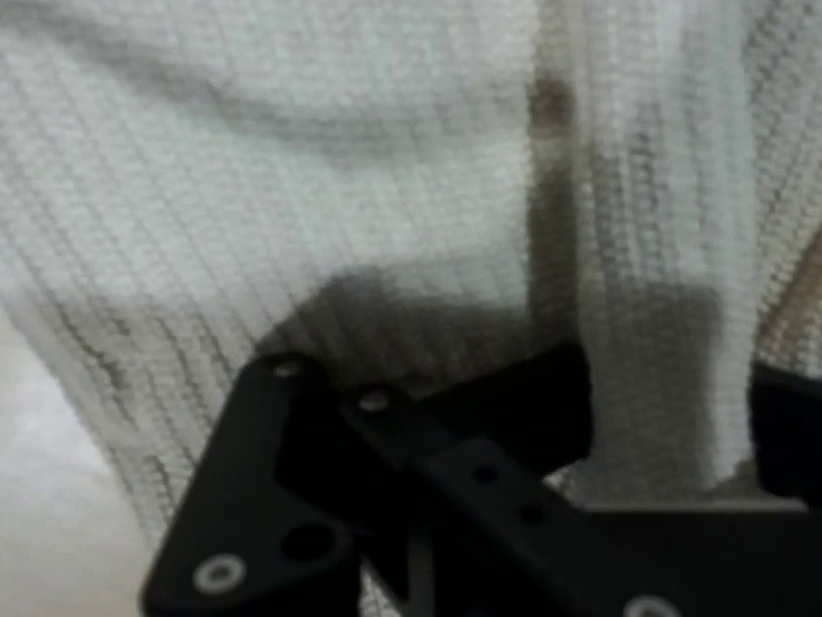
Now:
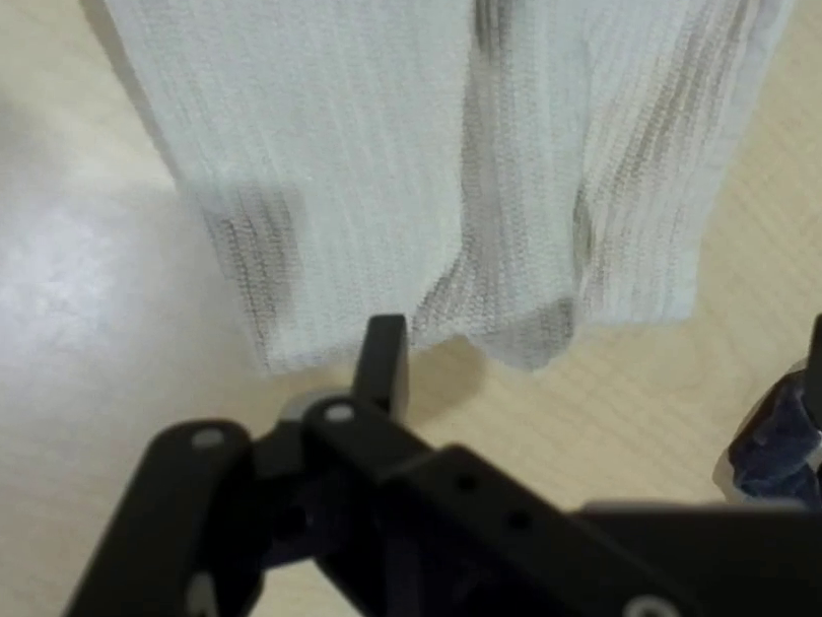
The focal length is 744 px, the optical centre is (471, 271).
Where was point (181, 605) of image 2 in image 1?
on the gripper
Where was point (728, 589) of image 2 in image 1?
on the gripper
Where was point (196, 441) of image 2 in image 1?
on the gripper
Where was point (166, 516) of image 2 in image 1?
on the gripper
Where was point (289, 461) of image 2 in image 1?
on the gripper
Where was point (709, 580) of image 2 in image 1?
on the gripper
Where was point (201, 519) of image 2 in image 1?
on the gripper
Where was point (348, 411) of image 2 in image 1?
on the gripper
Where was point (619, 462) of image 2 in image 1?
out of view
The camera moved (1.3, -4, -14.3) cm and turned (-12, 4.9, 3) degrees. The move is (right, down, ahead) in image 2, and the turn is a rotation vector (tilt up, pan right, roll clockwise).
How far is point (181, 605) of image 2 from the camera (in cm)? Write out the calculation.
Same point in image 1: it moves with the camera, so can't triangulate
Estimated depth: about 7.7 cm
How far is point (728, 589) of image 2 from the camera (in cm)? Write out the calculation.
Same point in image 1: it moves with the camera, so can't triangulate
Estimated depth: about 8.1 cm
